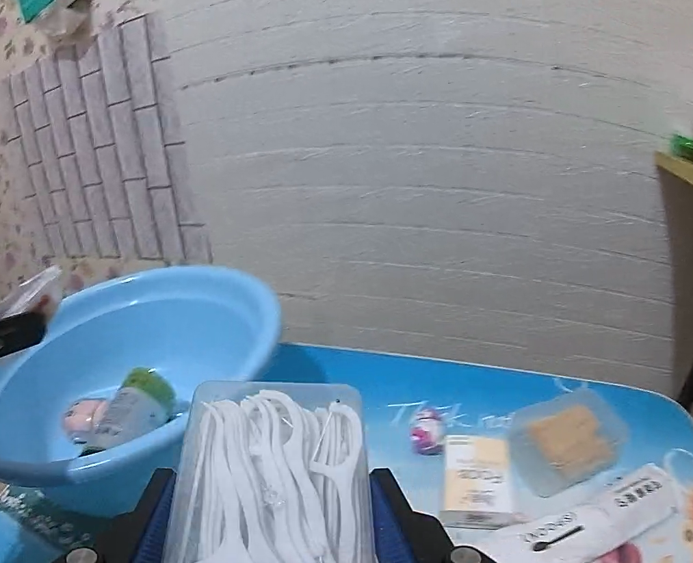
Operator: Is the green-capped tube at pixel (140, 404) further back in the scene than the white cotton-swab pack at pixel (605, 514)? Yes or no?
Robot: Yes.
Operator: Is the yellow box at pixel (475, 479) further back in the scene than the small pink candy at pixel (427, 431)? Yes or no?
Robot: No.
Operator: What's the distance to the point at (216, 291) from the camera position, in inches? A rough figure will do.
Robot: 14 in.
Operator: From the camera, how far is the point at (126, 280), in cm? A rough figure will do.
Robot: 36 cm.
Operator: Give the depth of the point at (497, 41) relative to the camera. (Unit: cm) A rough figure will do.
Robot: 58 cm.
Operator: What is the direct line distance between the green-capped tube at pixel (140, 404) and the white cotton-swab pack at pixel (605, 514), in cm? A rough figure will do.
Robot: 33 cm.
